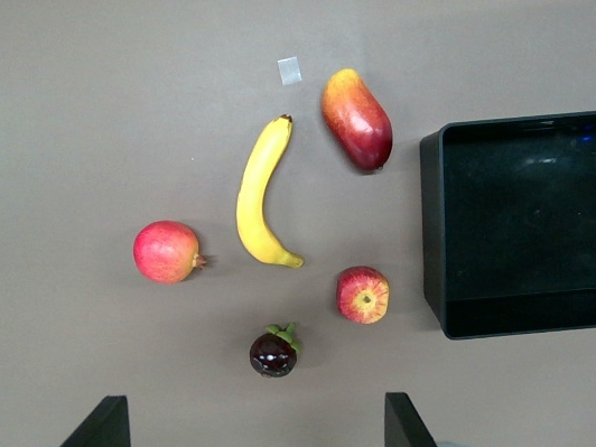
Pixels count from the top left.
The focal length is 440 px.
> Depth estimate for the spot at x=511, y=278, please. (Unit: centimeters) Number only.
58.3
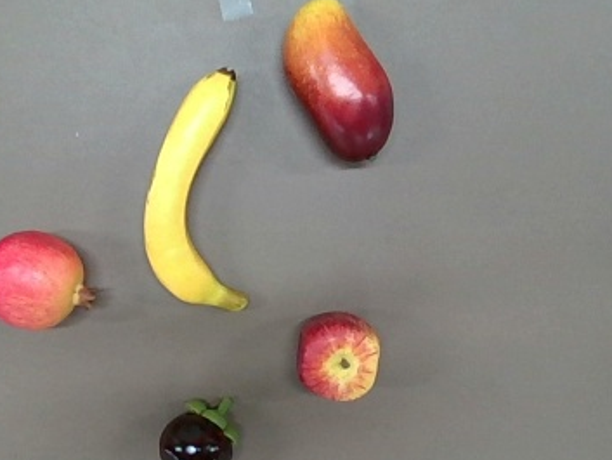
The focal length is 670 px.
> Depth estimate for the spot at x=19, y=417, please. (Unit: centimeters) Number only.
55.3
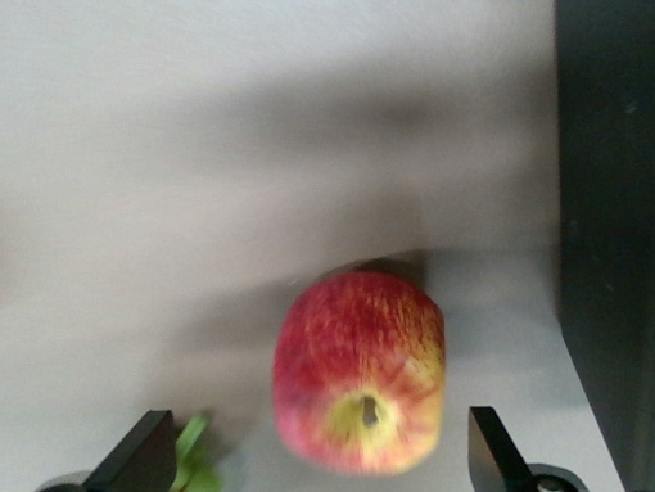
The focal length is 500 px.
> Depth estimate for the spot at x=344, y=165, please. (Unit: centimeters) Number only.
19.4
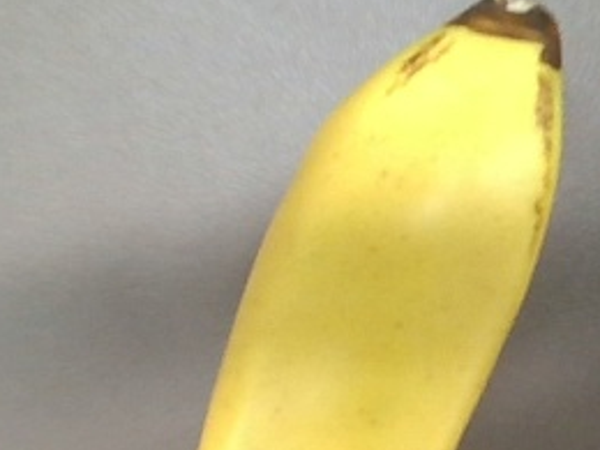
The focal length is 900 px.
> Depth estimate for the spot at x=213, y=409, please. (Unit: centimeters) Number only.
11.2
